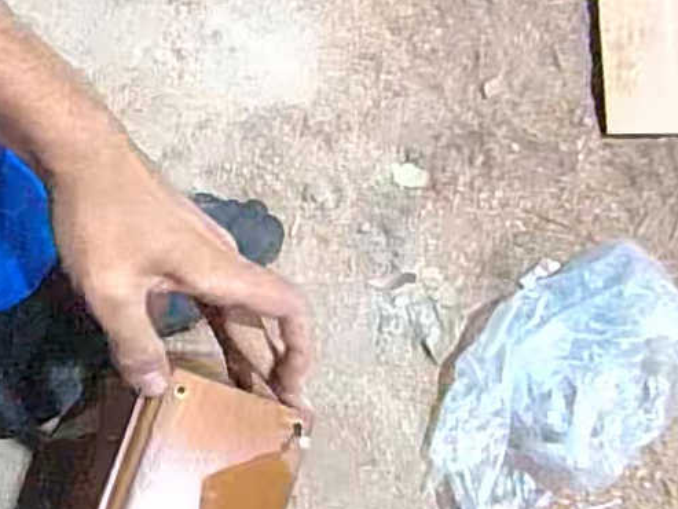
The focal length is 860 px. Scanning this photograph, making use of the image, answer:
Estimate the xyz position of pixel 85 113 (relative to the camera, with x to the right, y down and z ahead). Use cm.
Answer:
(-10.5, -5.8, 34.9)

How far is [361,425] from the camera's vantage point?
0.632 m

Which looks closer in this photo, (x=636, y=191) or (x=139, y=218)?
(x=139, y=218)

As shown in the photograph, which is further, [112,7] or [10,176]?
[112,7]

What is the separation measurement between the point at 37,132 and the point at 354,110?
1.299ft

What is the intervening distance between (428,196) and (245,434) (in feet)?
1.124

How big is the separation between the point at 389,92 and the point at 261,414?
380 millimetres

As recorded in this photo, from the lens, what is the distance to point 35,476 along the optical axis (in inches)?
22.72

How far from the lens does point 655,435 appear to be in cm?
66.2

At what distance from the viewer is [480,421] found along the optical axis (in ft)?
2.115

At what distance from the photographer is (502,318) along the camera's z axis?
647mm

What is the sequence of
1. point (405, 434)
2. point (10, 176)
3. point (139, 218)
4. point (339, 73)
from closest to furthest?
point (139, 218) → point (10, 176) → point (405, 434) → point (339, 73)

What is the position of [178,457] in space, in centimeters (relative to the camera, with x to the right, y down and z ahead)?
(-7.6, 9.7, 39.6)

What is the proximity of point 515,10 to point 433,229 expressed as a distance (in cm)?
20.9

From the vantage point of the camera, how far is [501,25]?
753mm

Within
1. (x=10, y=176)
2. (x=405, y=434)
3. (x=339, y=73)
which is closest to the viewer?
(x=10, y=176)

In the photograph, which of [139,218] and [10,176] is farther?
[10,176]

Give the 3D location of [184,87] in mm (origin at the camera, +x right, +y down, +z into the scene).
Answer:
(-122, -131, 672)

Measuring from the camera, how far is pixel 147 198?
365 mm

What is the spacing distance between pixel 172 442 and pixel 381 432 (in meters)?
0.267

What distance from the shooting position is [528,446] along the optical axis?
0.639 m

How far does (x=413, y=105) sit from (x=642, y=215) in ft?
0.672

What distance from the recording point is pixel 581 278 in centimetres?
64.6
